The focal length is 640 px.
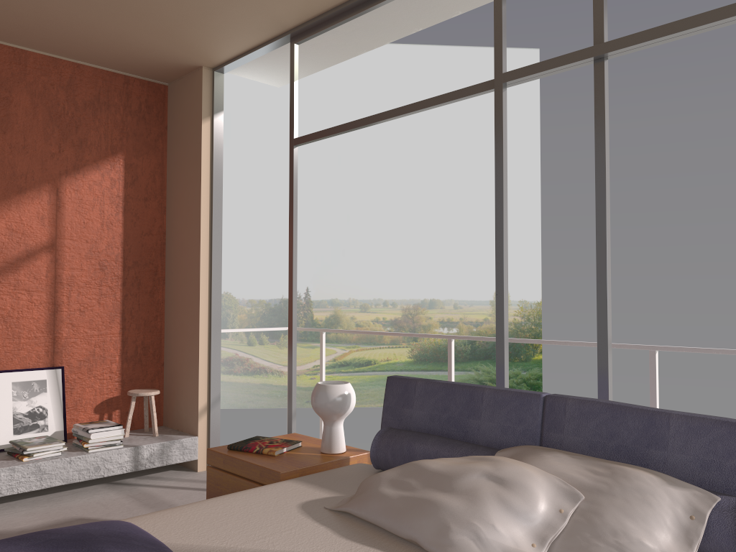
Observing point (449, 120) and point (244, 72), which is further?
point (449, 120)

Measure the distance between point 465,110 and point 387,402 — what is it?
20.9 metres

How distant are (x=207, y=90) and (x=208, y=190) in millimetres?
792

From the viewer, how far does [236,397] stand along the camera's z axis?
21537 millimetres

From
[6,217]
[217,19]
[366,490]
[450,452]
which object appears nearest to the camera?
[366,490]

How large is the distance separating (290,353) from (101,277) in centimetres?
177

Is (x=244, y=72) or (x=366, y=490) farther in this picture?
(x=244, y=72)

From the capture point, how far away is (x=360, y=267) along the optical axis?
22043 millimetres

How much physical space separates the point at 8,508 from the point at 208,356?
163 cm

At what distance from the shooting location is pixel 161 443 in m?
4.69

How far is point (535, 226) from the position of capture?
22.6 meters

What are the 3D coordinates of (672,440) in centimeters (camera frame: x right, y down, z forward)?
(99, 54, 207)

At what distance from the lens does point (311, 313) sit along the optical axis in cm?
2185

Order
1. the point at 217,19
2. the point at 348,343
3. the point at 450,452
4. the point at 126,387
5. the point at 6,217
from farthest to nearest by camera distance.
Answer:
the point at 348,343 → the point at 126,387 → the point at 6,217 → the point at 217,19 → the point at 450,452

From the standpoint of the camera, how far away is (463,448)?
2.47 metres

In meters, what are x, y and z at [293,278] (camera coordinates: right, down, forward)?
(-0.50, 0.02, 4.33)

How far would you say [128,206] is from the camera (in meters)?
5.16

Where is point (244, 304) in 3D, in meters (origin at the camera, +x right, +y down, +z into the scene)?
(-4.22, 0.97, 21.68)

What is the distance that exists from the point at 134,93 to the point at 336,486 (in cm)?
397

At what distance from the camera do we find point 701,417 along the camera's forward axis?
203cm

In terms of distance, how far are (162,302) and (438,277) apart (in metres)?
17.4

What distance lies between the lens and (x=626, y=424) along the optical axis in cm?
219

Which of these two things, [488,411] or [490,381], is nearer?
[488,411]
